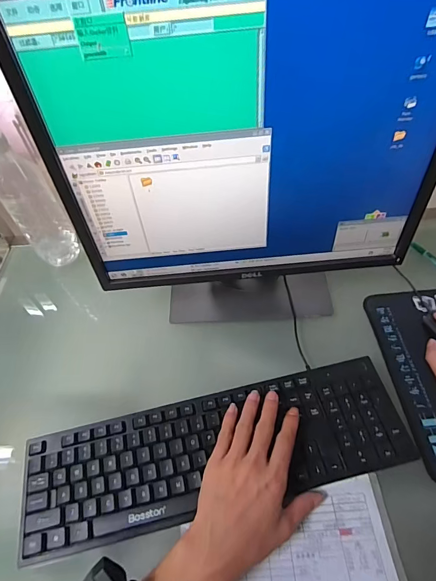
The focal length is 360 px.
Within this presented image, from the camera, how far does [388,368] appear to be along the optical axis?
1.561ft

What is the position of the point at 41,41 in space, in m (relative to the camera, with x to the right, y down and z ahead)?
(-0.138, -0.196, 0.281)

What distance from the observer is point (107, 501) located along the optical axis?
0.38 m

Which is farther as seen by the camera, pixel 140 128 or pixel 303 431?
pixel 303 431

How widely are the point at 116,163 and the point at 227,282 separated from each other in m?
0.28

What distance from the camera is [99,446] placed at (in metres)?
0.42

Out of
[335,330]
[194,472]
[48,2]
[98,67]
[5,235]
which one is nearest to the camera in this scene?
[48,2]

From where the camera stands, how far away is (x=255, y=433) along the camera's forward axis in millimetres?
385

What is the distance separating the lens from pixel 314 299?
1.771 ft

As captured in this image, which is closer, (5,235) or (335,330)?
(335,330)

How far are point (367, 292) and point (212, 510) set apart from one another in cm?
37.4

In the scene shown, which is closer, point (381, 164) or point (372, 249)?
point (381, 164)

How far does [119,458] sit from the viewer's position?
1.331ft

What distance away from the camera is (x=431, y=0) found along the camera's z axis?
0.27m

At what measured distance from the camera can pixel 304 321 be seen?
52.6cm

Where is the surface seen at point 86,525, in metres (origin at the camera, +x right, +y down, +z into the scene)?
(-0.138, 0.246, 0.373)

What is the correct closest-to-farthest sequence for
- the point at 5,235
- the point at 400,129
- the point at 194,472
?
the point at 400,129, the point at 194,472, the point at 5,235

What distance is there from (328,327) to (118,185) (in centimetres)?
34.3

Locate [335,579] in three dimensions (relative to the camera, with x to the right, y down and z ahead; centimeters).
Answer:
(11.4, 28.1, 34.7)

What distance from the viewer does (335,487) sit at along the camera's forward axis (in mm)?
396

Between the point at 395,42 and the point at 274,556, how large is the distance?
48.8 centimetres

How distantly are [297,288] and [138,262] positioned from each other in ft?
0.81

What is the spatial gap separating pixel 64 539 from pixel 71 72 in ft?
1.48
